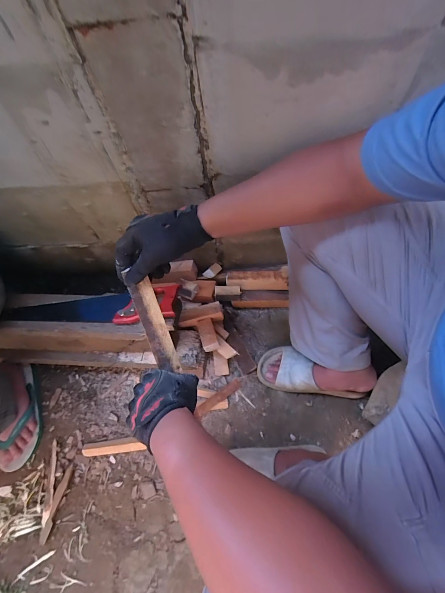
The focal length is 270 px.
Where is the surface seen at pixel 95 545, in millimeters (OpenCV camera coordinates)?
(-296, 582, 645)

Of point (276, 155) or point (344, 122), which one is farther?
point (276, 155)

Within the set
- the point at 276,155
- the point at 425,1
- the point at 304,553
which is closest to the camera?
the point at 304,553

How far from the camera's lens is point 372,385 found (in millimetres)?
642

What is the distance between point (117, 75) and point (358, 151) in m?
0.34

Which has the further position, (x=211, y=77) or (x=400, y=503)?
(x=211, y=77)

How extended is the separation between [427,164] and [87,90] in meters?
0.46

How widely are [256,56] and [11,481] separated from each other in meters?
1.02

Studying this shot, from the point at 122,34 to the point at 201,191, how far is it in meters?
0.26

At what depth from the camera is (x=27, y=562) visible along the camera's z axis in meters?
0.63

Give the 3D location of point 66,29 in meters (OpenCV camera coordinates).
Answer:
(-0.191, -0.328, 0.332)

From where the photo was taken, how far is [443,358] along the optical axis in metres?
0.31

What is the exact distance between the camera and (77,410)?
75.3cm

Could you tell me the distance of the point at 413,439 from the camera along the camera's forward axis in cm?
34.3

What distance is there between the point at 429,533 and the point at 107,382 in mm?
751

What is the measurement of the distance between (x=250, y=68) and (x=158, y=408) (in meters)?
0.46

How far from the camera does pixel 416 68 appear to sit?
352mm

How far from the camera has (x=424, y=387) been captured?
1.280 ft

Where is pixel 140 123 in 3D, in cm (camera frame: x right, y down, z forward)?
(-13.1, -27.8, 43.5)

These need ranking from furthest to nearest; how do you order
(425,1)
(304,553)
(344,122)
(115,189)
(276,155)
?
(115,189) > (276,155) > (344,122) > (425,1) > (304,553)

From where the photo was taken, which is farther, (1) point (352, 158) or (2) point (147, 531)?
(2) point (147, 531)

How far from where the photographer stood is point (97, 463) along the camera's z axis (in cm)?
70.4

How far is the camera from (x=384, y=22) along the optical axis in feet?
1.01
